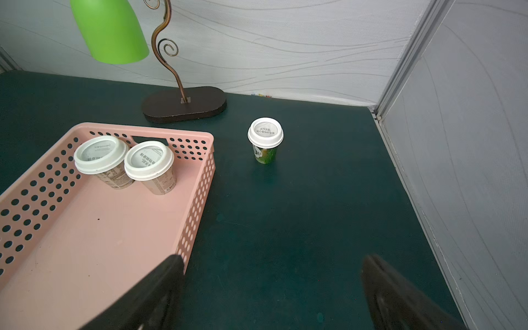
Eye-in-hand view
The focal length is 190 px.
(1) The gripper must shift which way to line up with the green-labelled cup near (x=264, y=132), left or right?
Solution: left
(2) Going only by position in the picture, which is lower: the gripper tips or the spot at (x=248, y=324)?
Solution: the spot at (x=248, y=324)
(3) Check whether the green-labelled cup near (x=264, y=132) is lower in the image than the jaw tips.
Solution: no
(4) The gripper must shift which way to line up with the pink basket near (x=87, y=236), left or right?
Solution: left
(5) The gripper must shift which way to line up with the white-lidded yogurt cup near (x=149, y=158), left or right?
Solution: left
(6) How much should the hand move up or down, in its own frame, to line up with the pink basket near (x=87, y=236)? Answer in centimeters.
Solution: down: 14.8 cm
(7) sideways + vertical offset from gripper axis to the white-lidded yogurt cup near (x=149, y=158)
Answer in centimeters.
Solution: left: 20.7 cm, then down: 5.0 cm
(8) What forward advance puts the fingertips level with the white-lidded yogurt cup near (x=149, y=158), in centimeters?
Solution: ~22.0 cm
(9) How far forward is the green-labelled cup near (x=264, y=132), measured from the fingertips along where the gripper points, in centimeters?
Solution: ~30.0 cm
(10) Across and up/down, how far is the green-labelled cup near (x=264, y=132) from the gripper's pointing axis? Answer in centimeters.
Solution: left: 1.2 cm, then down: 3.2 cm
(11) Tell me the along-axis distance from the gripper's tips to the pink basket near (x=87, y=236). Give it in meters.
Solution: ~0.152 m
